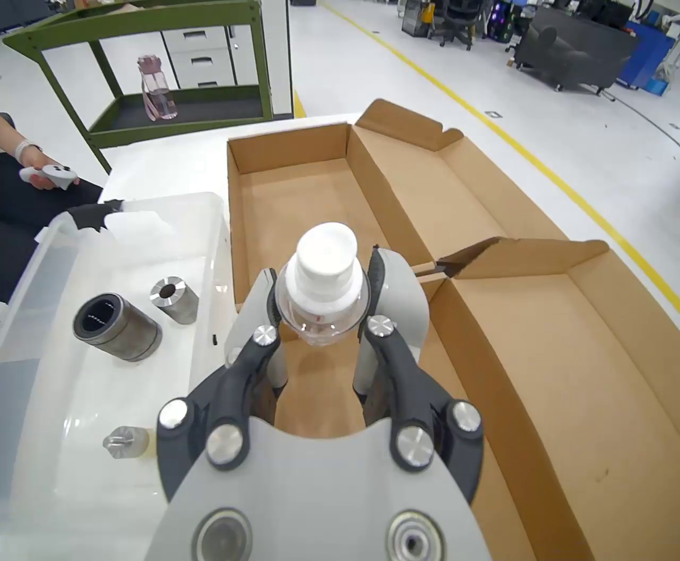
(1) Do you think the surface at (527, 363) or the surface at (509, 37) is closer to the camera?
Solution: the surface at (527, 363)
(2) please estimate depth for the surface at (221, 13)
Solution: 623mm
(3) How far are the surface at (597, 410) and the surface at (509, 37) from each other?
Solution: 4993mm
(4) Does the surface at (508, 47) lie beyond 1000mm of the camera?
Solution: yep
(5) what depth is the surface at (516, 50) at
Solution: 2563mm
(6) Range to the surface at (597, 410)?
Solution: 204mm
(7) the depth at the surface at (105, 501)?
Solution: 204mm
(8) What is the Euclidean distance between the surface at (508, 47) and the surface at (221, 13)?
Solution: 4399mm
